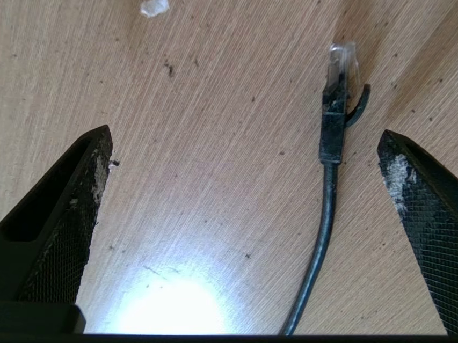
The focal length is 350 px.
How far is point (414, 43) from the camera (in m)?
0.111
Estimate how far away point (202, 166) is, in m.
0.142
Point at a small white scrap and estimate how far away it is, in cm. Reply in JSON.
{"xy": [155, 5], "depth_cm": 11.5}
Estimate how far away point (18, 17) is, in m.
0.122
